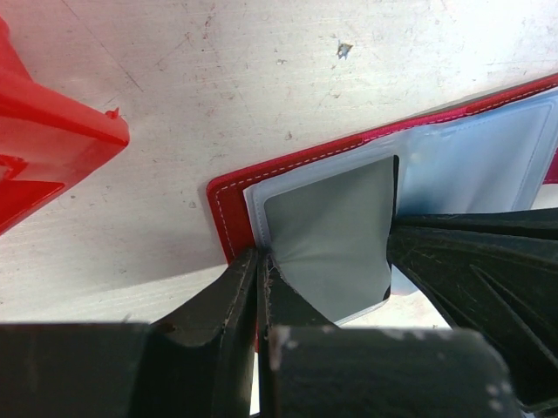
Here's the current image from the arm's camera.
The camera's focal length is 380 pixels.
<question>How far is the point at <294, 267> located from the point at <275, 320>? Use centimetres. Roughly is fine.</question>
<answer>8 cm.</answer>
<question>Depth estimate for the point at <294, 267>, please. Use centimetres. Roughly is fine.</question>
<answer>16 cm.</answer>
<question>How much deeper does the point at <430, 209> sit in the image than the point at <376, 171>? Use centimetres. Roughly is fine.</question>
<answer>2 cm.</answer>
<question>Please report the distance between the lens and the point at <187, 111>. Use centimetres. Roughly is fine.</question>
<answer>11 cm.</answer>
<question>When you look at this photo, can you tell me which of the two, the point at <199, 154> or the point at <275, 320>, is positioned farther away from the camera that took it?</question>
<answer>The point at <199, 154>.</answer>
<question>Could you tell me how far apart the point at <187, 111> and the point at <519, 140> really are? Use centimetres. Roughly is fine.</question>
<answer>14 cm.</answer>
